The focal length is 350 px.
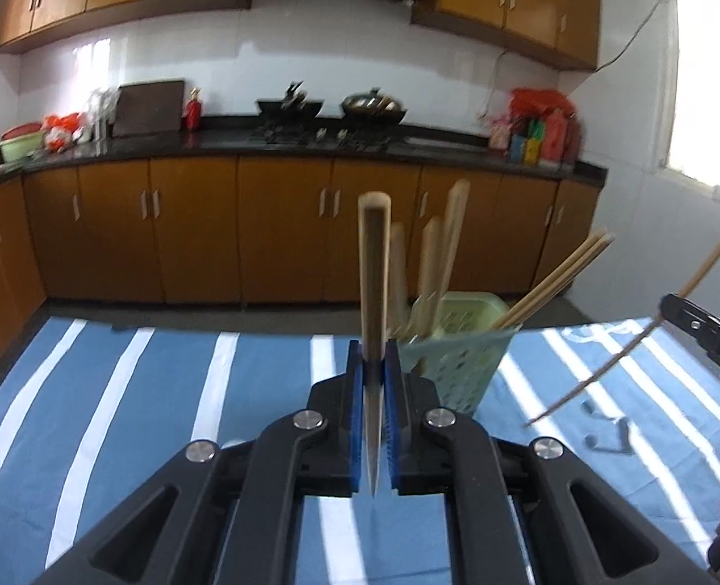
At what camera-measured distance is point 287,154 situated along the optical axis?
48.83 inches

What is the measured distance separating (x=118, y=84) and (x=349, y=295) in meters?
1.745

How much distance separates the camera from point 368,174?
4.413 ft

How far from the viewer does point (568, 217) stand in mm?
1639

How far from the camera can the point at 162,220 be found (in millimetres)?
1251

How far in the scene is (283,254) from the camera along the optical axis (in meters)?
1.447

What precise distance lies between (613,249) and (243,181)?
190.8 centimetres

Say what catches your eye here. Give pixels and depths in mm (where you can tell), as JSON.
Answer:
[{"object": "pale green perforated holder", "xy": [460, 356], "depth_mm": 298}, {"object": "wooden chopstick", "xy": [375, 265]}]

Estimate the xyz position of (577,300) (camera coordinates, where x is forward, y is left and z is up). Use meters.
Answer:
(1.868, -1.349, -0.070)

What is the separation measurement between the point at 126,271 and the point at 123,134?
0.770 meters

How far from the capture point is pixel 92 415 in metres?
0.292

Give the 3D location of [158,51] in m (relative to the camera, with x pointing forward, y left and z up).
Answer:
(1.295, 1.099, 1.246)

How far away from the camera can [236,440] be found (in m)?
0.319

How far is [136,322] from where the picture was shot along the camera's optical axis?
4.424ft

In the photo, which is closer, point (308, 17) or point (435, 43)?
point (308, 17)

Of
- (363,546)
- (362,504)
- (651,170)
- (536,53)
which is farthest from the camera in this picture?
(536,53)

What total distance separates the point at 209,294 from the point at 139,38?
1476 millimetres

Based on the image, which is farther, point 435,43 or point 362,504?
point 435,43
